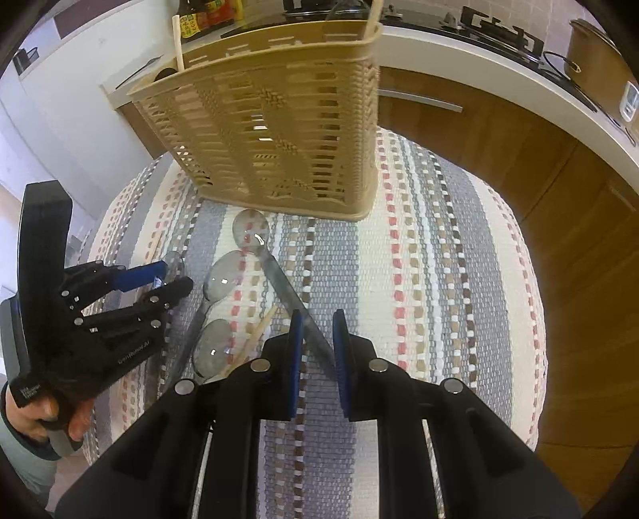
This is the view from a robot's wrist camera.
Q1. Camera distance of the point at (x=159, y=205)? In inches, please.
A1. It's roughly 10 inches from the lens.

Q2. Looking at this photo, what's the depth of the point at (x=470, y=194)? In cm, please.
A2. Approximately 20 centimeters.

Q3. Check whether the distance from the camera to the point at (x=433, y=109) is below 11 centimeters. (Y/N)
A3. N

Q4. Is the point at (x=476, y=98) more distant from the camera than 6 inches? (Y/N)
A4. Y

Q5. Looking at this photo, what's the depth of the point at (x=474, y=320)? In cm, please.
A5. Looks like 15 centimeters.

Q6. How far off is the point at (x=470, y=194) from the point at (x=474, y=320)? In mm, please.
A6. approx 122 millimeters

